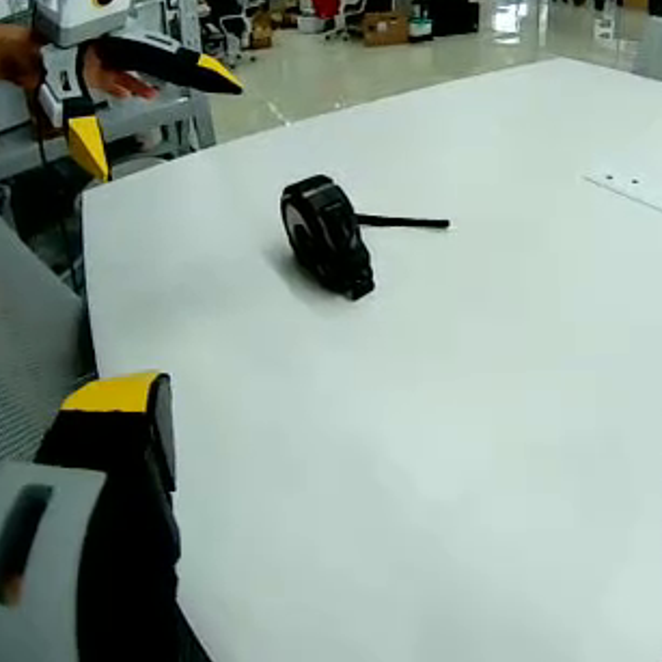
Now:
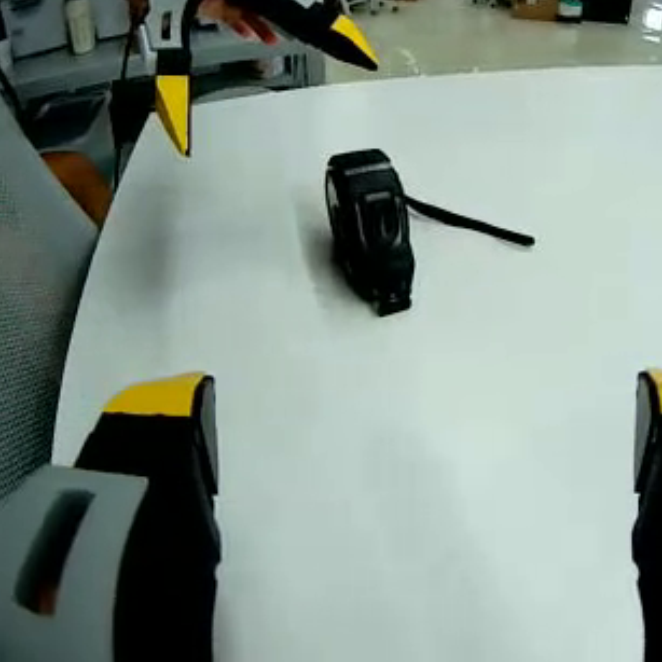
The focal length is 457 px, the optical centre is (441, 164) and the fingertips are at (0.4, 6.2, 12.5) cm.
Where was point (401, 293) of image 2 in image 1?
[365, 278]
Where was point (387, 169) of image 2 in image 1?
[332, 186]
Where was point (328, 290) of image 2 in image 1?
[306, 292]
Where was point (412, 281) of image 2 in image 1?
[371, 268]
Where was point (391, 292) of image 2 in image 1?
[357, 279]
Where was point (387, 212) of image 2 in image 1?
[344, 217]
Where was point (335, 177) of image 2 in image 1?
[294, 202]
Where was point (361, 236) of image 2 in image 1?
[328, 241]
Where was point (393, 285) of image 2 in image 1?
[357, 274]
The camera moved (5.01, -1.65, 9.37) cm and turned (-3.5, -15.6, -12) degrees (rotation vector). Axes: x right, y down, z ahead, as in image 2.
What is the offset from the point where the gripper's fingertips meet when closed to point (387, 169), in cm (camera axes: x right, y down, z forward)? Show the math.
Same point in image 1: (332, 186)
Lens distortion: small
Corrected for the turn = (332, 186) rotated by (3.5, 15.6, 12) degrees = (458, 148)
Shift in x = 458 − 387 = 71 px
Pixels from centre = 458 − 441 = 17 px
Depth = (focal length × move right − pixels from centre × move ahead) ÷ shift = (457 × 5.01 − 17 × 9.37) ÷ 71 = (2289.57 − 159.29) ÷ 71 = 2130.28 ÷ 71 = 30.0 cm
Right of the camera = (x − centre x) × depth ÷ focal length = (387 − 441) × 30.0 ÷ 457 = -3.5 cm
Down from the camera = (y − centre y) × depth ÷ focal length = (169 − 164) × 30.0 ÷ 457 = 0.3 cm
From the fingertips = (right, down, depth) − fingertips = (-3.5, 0.3, 30.0) − (0.4, 6.2, 12.5) = (-3.9, -5.9, 17.5) cm
Between the fingers? no
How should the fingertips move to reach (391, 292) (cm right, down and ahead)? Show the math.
Same point in image 1: (357, 279)
Lens distortion: small
Corrected for the turn = (357, 279) rotated by (3.5, 15.6, 12) degrees = (463, 241)
Shift in x = 463 − 391 = 72 px
Pixels from centre = 463 − 441 = 22 px
Depth = (focal length × move right − pixels from centre × move ahead) ÷ shift = (457 × 5.01 − 22 × 9.37) ÷ 72 = (2289.57 − 206.14) ÷ 72 = 2083.43 ÷ 72 = 28.9 cm
Right of the camera ≈ -3.3 cm
Down from the camera ≈ 8.3 cm
From the fingertips = (right, down, depth) − fingertips = (-3.3, 8.3, 28.9) − (0.4, 6.2, 12.5) = (-3.7, 2.1, 16.4) cm
Between the fingers? no
